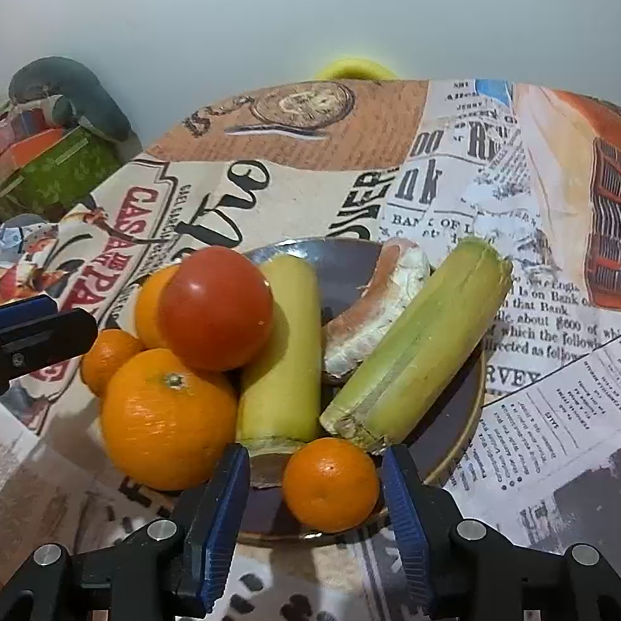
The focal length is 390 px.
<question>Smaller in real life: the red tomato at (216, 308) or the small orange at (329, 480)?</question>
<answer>small orange</answer>
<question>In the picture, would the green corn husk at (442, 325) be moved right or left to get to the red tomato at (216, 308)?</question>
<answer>left</answer>
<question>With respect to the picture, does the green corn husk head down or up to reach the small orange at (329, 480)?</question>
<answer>down</answer>
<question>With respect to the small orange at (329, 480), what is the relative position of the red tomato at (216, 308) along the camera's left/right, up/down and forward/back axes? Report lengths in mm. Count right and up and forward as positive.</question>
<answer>(-41, 59, 13)</answer>
